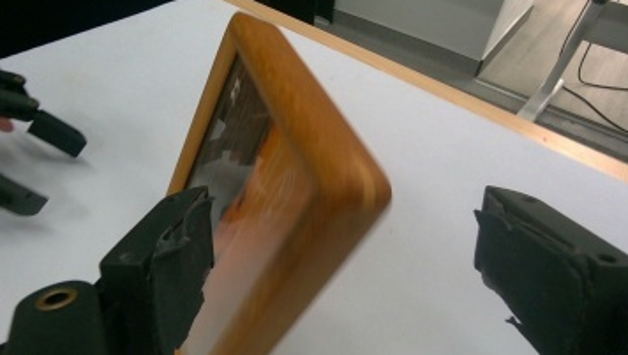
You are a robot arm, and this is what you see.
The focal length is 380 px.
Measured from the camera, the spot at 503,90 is 1631 millimeters away.
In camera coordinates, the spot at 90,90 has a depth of 394 millimeters.
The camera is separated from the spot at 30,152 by 329 millimeters.
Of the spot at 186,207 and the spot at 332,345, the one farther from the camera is the spot at 332,345.
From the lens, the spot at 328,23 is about 1935 millimeters away.
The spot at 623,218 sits 309 millimeters from the camera.
